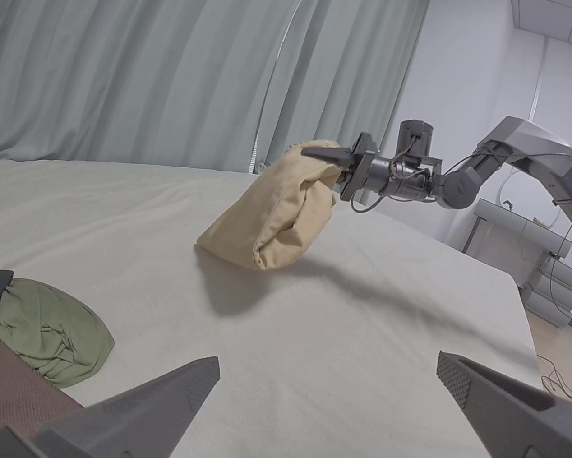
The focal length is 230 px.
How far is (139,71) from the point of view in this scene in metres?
0.817

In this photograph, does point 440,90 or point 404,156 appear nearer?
point 404,156

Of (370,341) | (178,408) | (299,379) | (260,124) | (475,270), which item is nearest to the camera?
(178,408)

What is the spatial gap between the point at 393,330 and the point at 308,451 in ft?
0.788

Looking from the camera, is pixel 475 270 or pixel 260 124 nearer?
pixel 475 270

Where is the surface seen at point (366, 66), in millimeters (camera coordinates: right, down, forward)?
(574, -1268, 1526)

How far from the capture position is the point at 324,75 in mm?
1359

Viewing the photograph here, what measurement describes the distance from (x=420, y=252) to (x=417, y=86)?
1.939 m

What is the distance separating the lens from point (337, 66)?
1.397 metres

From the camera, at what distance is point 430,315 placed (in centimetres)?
38.3

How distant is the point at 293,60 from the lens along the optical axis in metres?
1.199

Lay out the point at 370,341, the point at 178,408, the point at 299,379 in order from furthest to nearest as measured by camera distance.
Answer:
1. the point at 370,341
2. the point at 299,379
3. the point at 178,408

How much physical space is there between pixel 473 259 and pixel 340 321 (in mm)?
955

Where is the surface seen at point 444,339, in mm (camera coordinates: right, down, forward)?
(270, 192, 321)

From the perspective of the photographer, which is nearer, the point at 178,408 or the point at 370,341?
the point at 178,408

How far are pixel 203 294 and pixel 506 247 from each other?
275.2 cm

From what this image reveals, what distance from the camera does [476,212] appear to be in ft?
5.916

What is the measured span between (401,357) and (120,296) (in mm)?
386

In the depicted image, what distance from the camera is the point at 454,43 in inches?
58.78

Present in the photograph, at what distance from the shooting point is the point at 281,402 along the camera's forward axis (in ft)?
0.637

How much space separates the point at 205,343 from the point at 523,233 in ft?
8.436

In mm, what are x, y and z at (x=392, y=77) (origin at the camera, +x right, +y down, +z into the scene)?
(896, -1372, 1746)

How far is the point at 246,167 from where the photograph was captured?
1.400 meters
